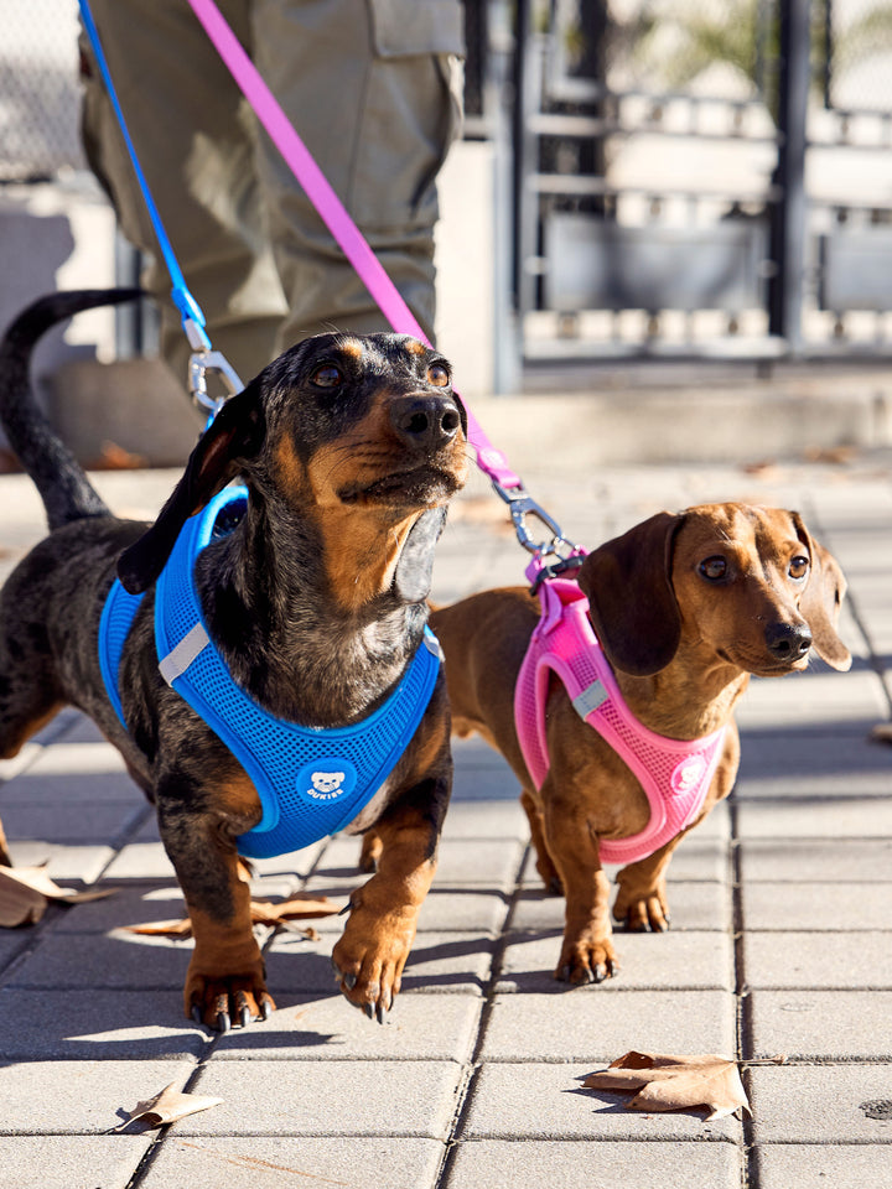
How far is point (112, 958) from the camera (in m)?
2.84
